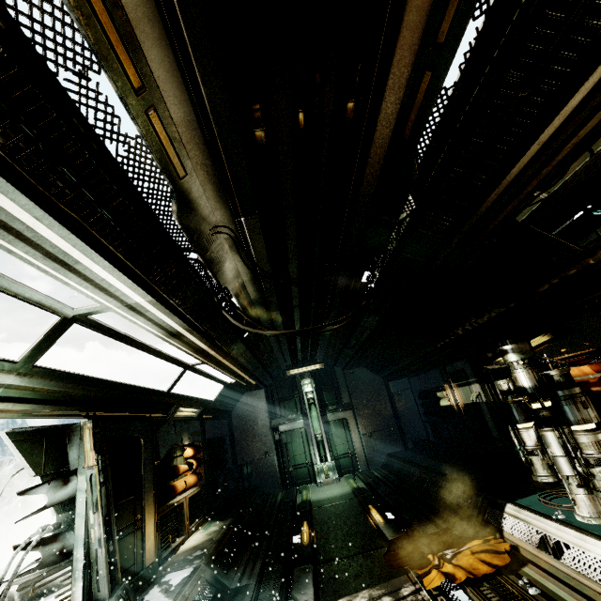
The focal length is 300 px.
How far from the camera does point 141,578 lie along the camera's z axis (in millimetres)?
4961

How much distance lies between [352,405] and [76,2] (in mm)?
13512

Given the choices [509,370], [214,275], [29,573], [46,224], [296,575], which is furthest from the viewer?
[509,370]

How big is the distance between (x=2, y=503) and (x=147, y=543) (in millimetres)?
15977

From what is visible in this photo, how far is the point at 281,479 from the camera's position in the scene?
12.1m

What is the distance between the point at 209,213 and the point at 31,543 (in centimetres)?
501

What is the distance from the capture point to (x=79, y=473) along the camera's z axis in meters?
4.40

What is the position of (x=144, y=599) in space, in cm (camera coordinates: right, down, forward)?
(-238, 455, 457)

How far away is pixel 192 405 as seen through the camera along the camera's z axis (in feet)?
27.1

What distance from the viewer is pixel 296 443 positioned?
12.6m

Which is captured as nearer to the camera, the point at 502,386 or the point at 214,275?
the point at 214,275

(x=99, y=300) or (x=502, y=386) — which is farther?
(x=502, y=386)

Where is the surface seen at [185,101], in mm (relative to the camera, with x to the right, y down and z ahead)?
(-828, -1429, 2162)

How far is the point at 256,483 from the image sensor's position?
39.5 feet

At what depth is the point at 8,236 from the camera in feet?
6.94

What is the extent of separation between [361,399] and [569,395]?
9.81 meters

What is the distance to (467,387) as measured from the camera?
29.3ft

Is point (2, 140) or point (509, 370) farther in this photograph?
point (509, 370)

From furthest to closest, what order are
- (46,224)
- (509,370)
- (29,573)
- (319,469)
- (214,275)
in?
(319,469) > (509,370) > (29,573) > (214,275) > (46,224)

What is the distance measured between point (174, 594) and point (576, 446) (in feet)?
20.4

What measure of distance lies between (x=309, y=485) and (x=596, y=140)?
1281cm

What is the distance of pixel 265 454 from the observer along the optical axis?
1242cm

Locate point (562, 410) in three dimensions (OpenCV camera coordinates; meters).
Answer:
(3.44, 1.45, 3.96)
